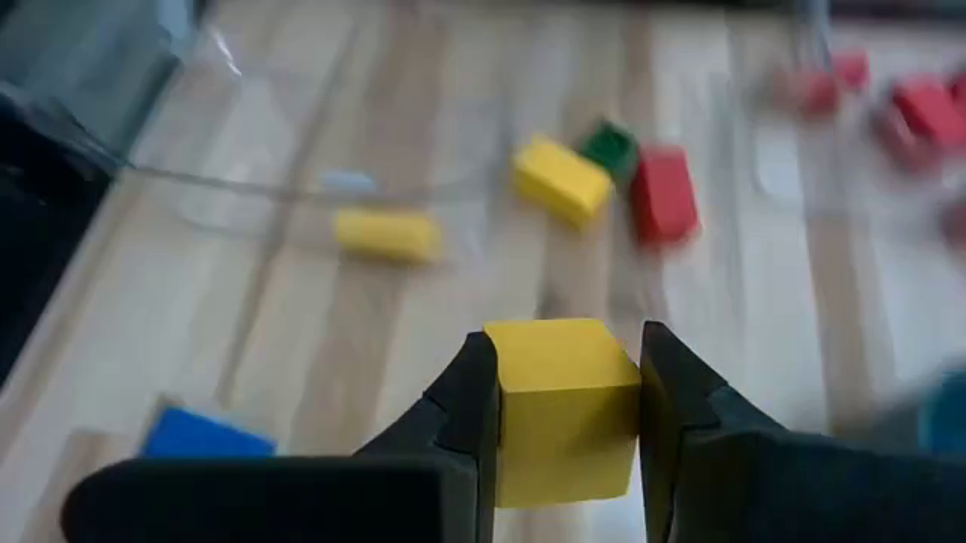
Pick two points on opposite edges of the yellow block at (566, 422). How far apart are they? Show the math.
Physical size ≈ 3.7 cm
Edges: (559, 320), (573, 501)
Size in pixels = √((573 - 559)² + (501 - 320)²) = 182 px
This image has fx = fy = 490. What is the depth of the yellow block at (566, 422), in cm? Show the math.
Depth = focal length · physical size / size in pixels = 490 · 3.7 / 182 = 10.0 cm
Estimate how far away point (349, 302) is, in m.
0.319
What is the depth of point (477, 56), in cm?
40.6
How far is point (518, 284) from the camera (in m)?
0.320
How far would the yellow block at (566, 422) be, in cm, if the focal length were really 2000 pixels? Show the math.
Depth = focal length · physical size / size in pixels = 2000 · 3.7 / 182 = 40.7 cm
